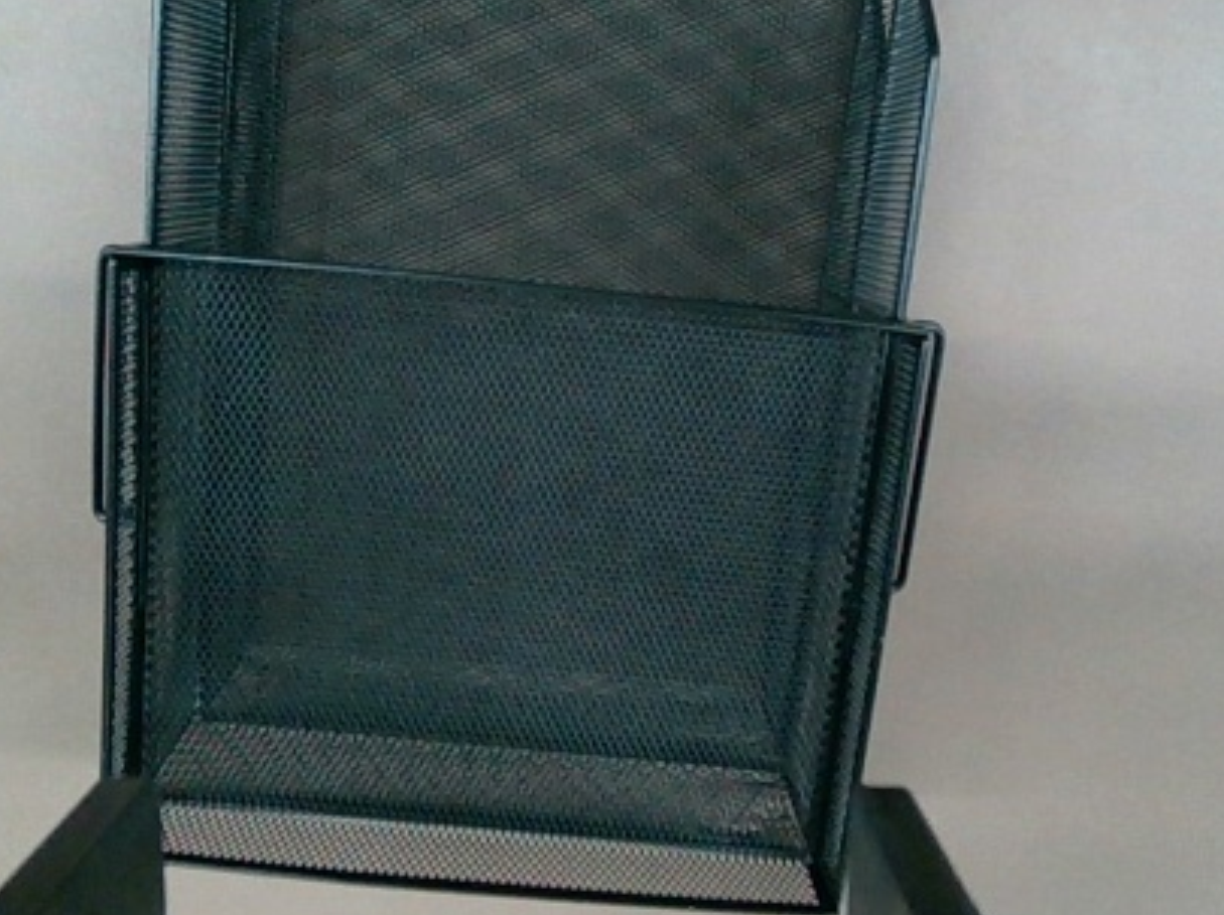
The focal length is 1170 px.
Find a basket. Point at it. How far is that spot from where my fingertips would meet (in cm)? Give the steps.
Where the fingertips would meet: at (517, 813), depth: about 16.4 cm
Basket: at (436, 73), depth: about 48.5 cm
Forward = object depth - fingertip depth = 48.5 - 16.4 = 32.1 cm
Right of the fingertips: about -5.4 cm
Down from the fingertips: about -19.0 cm
Total distance = sqrt(forward^2 + right^2 + down^2) = sqrt(32.1^2 + (-5.4)^2 + (-19.0)^2) = 37.7 cm
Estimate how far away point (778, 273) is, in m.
0.501
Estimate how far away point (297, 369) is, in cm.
48.4
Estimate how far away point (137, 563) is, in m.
0.384
